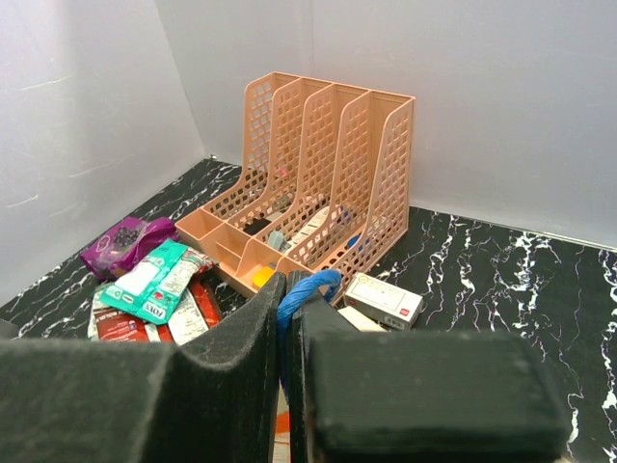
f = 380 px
Is the green snack packet at column 147, row 293's width bigger than 0.058 metres? Write 1 for yes and 0 for no.
1
Which would the camera see as farther away: the purple packet at column 112, row 256 or the green snack packet at column 147, row 293? Reply in plain English.
the purple packet
Say how far the purple packet at column 112, row 256 is from the green snack packet at column 147, row 293. In metres, please. Reply in plain English.
Just about 0.153 metres.
